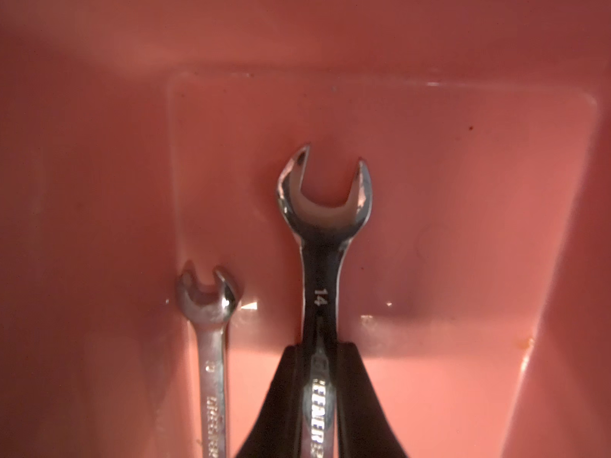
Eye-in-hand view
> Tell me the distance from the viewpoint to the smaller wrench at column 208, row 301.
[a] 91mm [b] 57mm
[a]
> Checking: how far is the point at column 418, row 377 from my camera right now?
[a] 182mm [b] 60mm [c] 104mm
[c]
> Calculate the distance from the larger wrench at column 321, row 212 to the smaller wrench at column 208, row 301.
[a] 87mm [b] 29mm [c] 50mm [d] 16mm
[c]
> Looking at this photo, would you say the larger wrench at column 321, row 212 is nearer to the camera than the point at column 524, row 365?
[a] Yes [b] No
[a]
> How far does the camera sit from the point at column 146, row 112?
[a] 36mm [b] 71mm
[b]
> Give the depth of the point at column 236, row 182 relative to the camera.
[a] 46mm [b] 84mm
[b]
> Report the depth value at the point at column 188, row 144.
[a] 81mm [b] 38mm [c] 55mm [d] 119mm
[a]
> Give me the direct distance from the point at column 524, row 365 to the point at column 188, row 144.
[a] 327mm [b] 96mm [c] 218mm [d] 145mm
[d]
